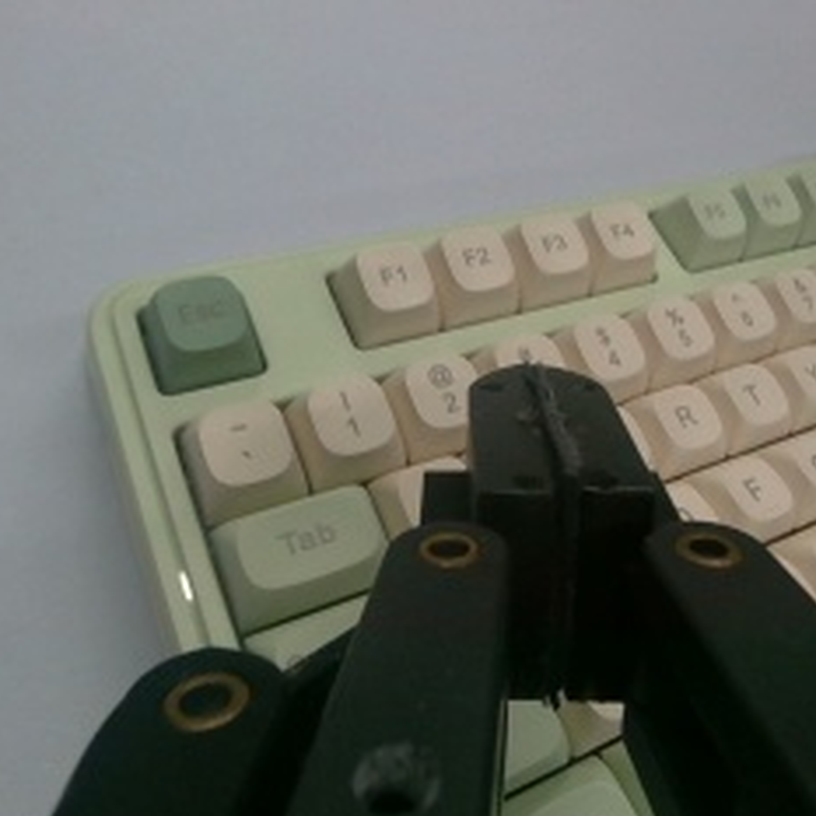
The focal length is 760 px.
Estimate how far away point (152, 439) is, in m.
0.13
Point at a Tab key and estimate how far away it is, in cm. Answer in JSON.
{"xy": [295, 544], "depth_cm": 12.2}
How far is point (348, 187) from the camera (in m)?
0.22
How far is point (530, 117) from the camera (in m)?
0.26
